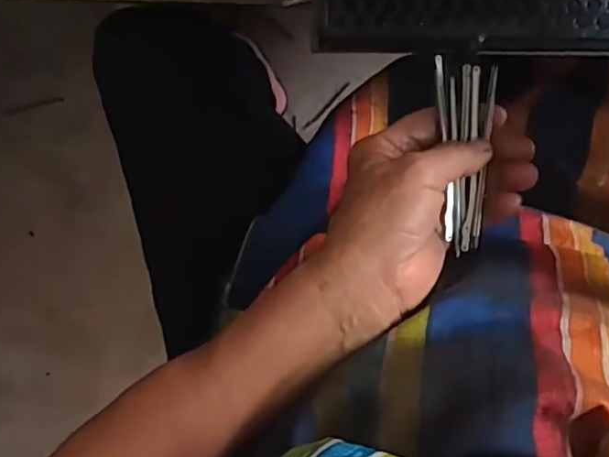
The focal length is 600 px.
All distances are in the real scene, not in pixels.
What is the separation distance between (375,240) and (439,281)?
5.3 centimetres

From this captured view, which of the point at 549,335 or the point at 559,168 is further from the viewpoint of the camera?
the point at 559,168

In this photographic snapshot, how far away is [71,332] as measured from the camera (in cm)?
109.9

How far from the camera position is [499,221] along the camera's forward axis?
0.33 metres

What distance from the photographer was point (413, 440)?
260 millimetres

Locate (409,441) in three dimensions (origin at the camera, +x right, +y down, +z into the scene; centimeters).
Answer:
(4.5, 9.1, 26.0)

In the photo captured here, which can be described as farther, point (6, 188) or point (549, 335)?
point (6, 188)

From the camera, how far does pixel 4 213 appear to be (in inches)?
41.51

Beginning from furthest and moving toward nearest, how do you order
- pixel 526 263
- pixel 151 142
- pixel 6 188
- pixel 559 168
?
pixel 6 188
pixel 151 142
pixel 559 168
pixel 526 263

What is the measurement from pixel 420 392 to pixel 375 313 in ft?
0.15

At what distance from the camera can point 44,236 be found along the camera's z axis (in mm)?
1068

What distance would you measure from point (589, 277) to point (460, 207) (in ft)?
0.28

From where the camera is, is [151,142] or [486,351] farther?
[151,142]

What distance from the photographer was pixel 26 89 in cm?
102.7

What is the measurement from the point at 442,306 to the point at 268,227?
0.542 ft

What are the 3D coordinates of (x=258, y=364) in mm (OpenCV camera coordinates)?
(-22, 67, 301)

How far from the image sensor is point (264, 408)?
302mm

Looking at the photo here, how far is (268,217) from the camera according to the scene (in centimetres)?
43.6

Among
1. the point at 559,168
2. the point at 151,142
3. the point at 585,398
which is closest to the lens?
the point at 585,398

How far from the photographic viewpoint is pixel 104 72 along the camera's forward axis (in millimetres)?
501

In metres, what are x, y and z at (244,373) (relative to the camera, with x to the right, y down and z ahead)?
(-0.029, 0.071, 0.301)

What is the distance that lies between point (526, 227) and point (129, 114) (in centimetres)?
33.4

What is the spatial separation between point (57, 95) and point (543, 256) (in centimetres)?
92.0
